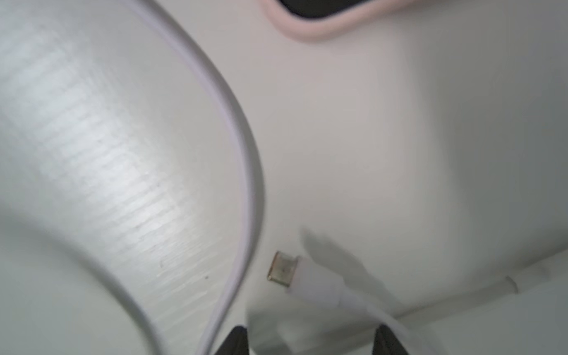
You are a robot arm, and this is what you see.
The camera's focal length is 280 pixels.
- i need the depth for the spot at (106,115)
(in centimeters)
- Estimated at 8.4 cm.
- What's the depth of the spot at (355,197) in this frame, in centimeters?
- Around 9.1 cm.
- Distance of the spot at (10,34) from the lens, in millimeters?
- Close to 79 mm.
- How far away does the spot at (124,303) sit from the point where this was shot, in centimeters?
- The spot at (124,303) sits about 9.8 cm away.
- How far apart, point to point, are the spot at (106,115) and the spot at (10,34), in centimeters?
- About 2.7 cm, straight-line.
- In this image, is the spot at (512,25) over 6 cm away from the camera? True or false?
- true
